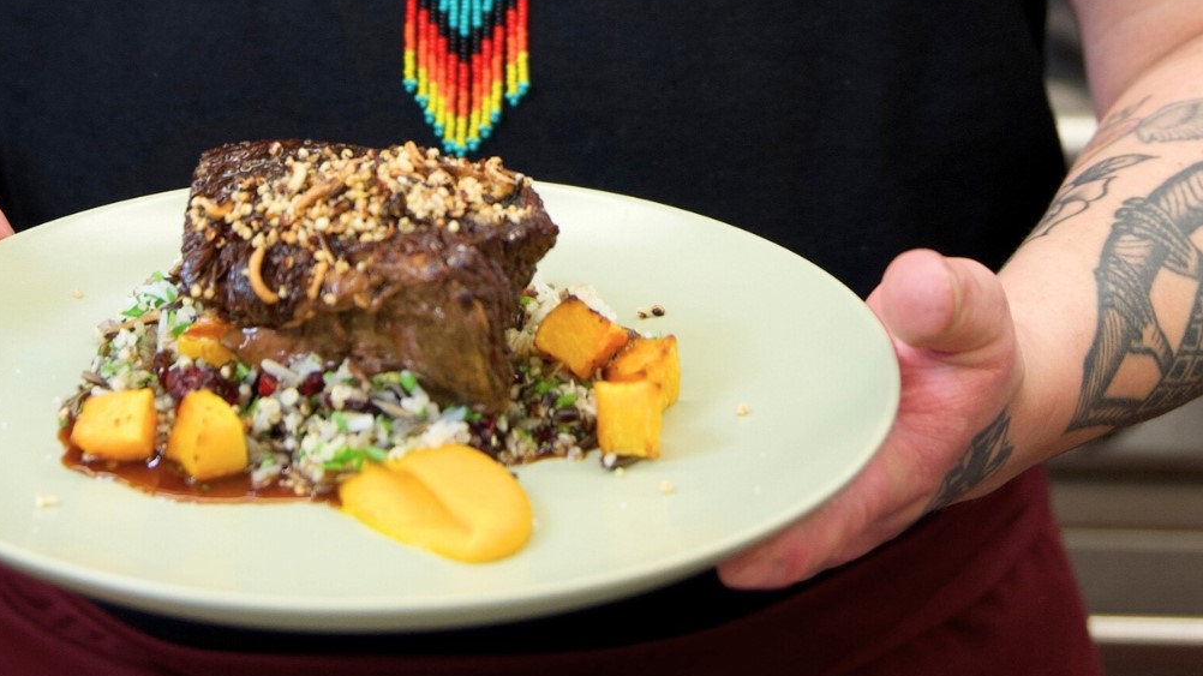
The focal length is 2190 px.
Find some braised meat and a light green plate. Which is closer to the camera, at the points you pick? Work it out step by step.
Braised meat: pixel (367, 259), depth: about 60.4 cm
Light green plate: pixel (318, 562), depth: about 51.6 cm
Compare the depths: 51.6 < 60.4
Answer: light green plate
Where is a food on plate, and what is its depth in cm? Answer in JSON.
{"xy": [367, 348], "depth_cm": 60.8}
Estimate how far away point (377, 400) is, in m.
0.600
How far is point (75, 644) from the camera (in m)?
0.716
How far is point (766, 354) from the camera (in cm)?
58.9
